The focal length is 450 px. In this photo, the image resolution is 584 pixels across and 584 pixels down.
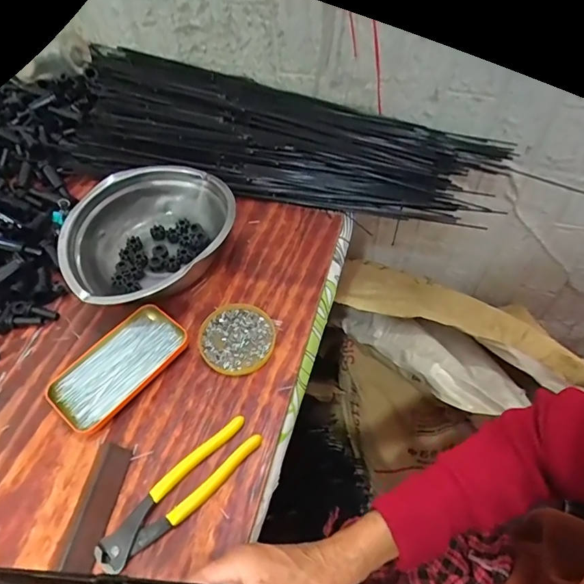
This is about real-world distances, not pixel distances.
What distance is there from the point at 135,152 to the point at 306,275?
340 millimetres

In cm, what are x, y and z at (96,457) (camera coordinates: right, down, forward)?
(-18.8, 15.9, 42.7)

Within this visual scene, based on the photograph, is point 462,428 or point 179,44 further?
point 462,428

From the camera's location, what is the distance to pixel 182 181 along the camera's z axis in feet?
1.944

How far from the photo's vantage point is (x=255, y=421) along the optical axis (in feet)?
1.480

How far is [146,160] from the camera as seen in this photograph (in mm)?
664

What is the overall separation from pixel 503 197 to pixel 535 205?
0.052 meters

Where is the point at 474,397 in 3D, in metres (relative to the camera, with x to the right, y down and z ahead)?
(0.257, 0.149, 0.633)

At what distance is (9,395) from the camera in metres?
0.472

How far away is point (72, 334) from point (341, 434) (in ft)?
2.563

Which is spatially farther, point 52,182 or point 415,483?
point 52,182

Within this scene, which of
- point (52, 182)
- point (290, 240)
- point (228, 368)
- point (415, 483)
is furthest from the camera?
point (52, 182)

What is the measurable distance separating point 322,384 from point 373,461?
21.0 centimetres

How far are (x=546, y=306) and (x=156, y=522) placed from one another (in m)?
0.884

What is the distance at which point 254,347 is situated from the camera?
1.625 feet

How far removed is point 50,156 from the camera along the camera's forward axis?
2.230 feet

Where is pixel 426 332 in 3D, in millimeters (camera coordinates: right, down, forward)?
(213, 64, 714)

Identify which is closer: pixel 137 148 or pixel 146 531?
pixel 146 531

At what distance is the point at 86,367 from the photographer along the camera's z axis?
48.3 centimetres

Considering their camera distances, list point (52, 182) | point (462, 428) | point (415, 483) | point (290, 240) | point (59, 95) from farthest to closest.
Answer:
point (462, 428) → point (59, 95) → point (52, 182) → point (290, 240) → point (415, 483)

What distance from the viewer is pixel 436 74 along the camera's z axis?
0.629 m

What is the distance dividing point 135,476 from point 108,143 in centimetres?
49.5

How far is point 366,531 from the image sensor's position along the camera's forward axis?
0.358 metres
